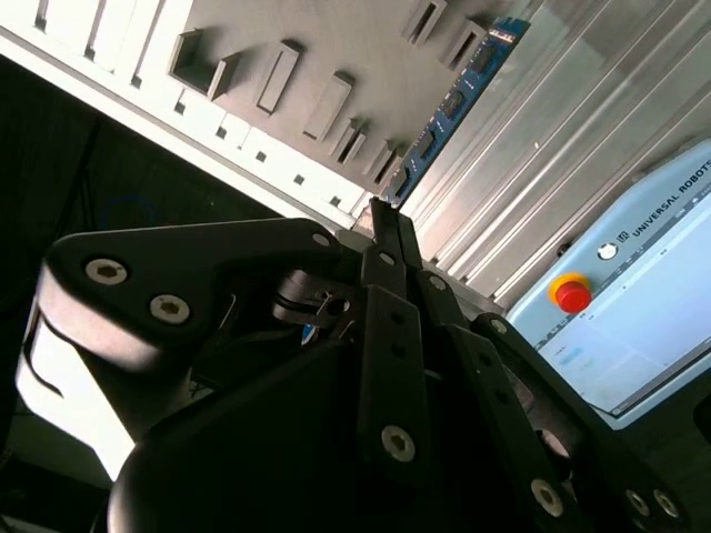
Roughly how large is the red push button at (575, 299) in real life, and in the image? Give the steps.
Real size ≈ 3.1 cm
Endpoints: (561, 285), (585, 309)
Size in the image = √((585 - 561)² + (309 - 285)²) = 34 px
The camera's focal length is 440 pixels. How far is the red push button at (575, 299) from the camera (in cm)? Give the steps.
Distance = focal length × real size / size in the image = 440 × 3.1 / 34 = 40.1 cm
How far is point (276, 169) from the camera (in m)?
0.407
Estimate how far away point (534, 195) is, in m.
0.408
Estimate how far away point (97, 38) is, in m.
0.354
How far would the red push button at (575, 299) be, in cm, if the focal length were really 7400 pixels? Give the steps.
Distance = focal length × real size / size in the image = 7400 × 3.1 / 34 = 674.7 cm
